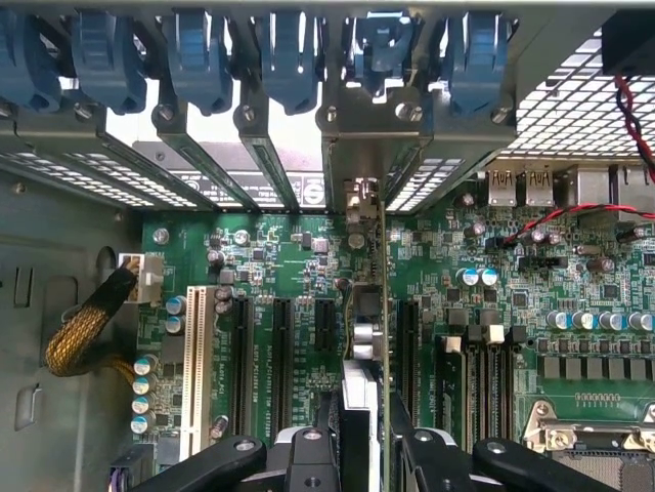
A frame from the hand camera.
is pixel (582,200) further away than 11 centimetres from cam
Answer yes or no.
Yes.
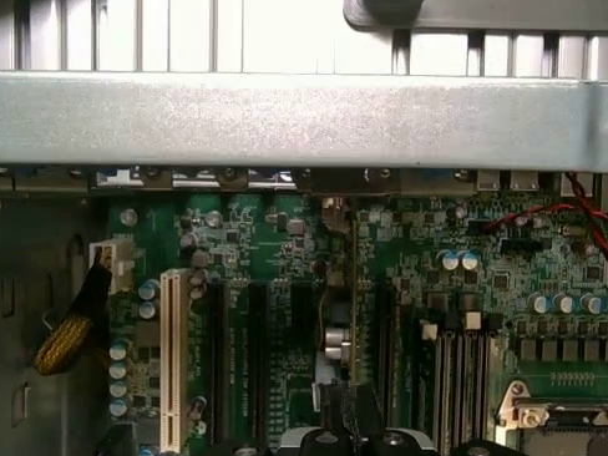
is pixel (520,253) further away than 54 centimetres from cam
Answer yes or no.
No.
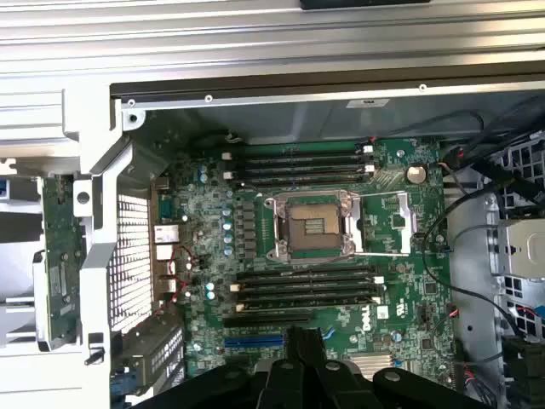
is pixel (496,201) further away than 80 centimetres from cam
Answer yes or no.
No.
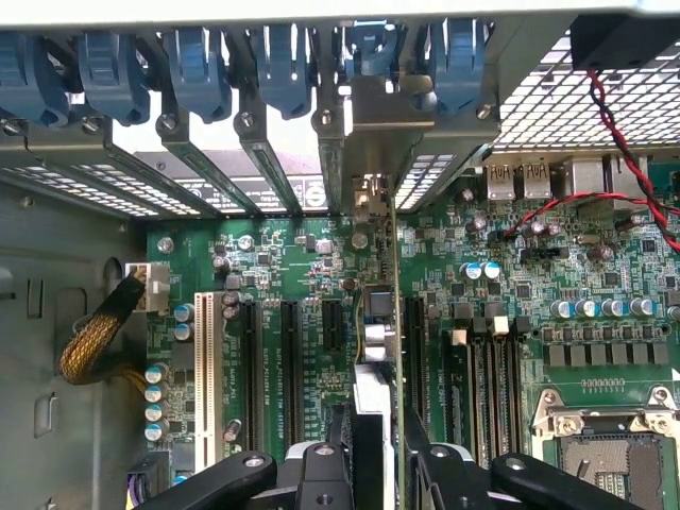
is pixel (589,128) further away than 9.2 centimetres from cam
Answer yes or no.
Yes.
